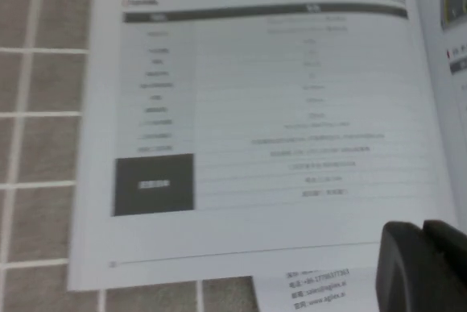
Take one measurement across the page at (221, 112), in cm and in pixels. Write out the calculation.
Real size ≈ 21.9 cm
Endpoints: (84, 112), (435, 112)
Size in the image = 435 - 84 = 351 px
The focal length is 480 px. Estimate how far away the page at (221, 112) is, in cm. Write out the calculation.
Distance from the camera = focal length · real size / size in the image = 480 · 21.9 / 351 = 29.9 cm
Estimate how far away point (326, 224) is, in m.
0.278
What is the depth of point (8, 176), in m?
0.274
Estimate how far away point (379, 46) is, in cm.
32.0
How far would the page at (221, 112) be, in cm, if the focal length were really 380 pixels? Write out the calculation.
Distance from the camera = focal length · real size / size in the image = 380 · 21.9 / 351 = 23.7 cm
